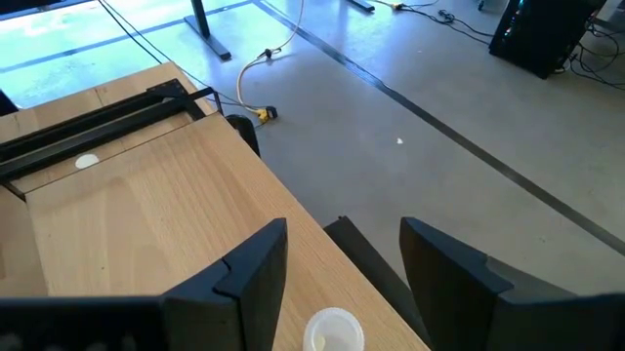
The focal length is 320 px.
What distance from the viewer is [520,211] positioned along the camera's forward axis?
4.898 ft

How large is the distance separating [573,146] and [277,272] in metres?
2.250

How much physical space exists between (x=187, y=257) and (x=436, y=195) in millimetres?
1465

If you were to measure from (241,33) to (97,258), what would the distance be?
2689 millimetres

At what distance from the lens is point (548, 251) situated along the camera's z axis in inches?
53.47

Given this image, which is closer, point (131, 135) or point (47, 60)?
point (131, 135)

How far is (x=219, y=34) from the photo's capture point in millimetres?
2577

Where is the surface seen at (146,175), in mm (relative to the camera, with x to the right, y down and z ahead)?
(-171, 0, 312)

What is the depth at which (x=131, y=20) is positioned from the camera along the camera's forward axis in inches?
105.67

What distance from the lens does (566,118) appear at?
1946mm

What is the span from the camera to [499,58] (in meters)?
2.393

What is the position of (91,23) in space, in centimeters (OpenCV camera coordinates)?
(-191.7, -128.0, 262.8)

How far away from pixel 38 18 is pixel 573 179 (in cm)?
411.0

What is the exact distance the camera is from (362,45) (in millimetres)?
2500

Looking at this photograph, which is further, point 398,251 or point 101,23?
point 101,23

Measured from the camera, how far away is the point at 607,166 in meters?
1.690

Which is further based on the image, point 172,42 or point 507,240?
point 172,42
